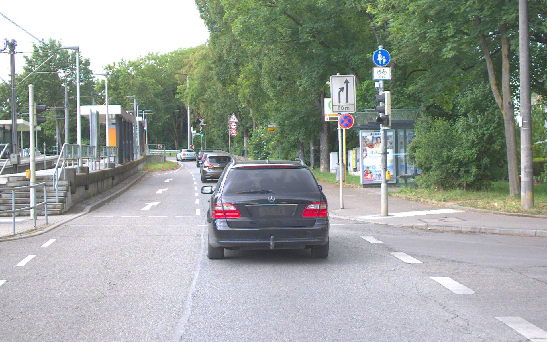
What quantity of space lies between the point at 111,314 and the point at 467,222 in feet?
44.4

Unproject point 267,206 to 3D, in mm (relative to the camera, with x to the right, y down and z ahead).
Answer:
(-54, 518, 13112)

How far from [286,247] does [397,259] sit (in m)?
2.36

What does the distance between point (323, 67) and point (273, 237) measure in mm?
29915

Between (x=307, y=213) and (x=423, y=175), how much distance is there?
2128 centimetres

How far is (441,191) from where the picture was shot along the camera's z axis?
30.4 metres

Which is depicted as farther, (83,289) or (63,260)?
(63,260)

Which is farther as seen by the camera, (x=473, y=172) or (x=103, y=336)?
(x=473, y=172)

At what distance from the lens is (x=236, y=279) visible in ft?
40.0

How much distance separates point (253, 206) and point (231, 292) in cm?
231

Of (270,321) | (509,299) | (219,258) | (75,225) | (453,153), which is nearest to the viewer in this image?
(270,321)

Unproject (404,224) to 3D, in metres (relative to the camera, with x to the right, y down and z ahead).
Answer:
(2.97, 1.27, 21.74)

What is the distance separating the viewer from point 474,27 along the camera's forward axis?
28.0m

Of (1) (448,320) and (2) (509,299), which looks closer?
(1) (448,320)

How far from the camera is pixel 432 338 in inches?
322

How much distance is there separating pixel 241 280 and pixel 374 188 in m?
25.0

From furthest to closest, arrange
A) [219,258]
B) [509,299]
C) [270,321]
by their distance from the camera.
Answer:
[219,258], [509,299], [270,321]

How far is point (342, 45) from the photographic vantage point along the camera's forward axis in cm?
4108

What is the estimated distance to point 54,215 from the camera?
2137cm

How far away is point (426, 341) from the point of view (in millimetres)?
8105

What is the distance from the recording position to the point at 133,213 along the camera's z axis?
26.6 metres

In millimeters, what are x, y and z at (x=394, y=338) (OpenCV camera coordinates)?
(1030, 1426, 8199)

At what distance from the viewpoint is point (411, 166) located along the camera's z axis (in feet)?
117
